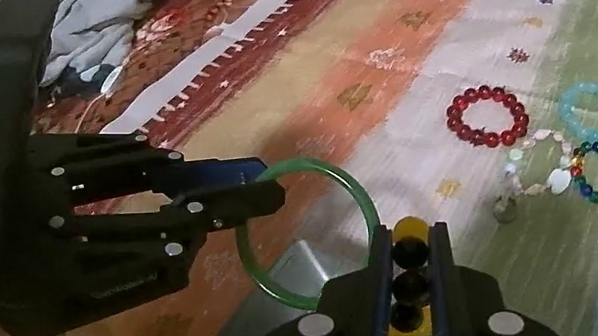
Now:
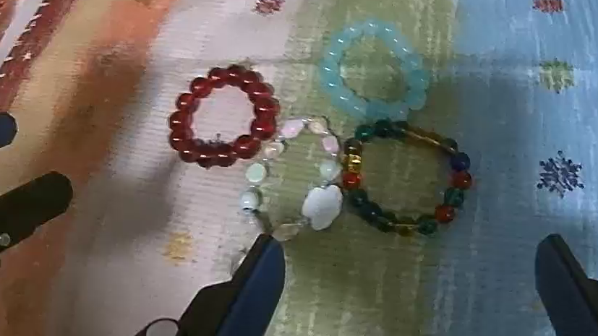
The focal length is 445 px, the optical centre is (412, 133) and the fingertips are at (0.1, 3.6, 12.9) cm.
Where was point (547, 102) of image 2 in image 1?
out of view
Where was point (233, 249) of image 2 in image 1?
[492, 197]
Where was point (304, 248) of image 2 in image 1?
[541, 203]
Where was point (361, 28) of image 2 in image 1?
[584, 87]
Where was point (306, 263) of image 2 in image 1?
[541, 212]
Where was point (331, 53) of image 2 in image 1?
[565, 97]
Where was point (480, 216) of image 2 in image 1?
out of view
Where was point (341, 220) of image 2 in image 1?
[568, 190]
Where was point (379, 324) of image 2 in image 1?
[583, 255]
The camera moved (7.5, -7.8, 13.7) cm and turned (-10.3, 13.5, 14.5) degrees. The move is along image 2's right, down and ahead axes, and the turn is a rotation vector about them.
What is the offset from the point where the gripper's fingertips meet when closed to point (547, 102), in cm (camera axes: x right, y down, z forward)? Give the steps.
Same point in image 1: out of view, so can't triangulate
Depth by eye: about 22.8 cm
Right of the camera: about 7.2 cm
Down from the camera: about -1.6 cm
From the fingertips = (right, down, depth) - fingertips = (7.2, -1.6, 22.8) - (0.1, 3.6, 12.9) = (7.1, -5.2, 9.9) cm
Would the fingertips close on that exact spot? no
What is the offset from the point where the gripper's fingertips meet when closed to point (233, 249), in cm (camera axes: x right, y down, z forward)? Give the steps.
Same point in image 1: (492, 197)
Lens distortion: too large to triangulate
Depth by eye: about 20.8 cm
Right of the camera: about -9.1 cm
Down from the camera: about 5.9 cm
From the fingertips = (right, down, depth) - fingertips = (-9.1, 5.9, 20.8) - (0.1, 3.6, 12.9) = (-9.2, 2.3, 7.9) cm
Would the fingertips close on that exact spot? no
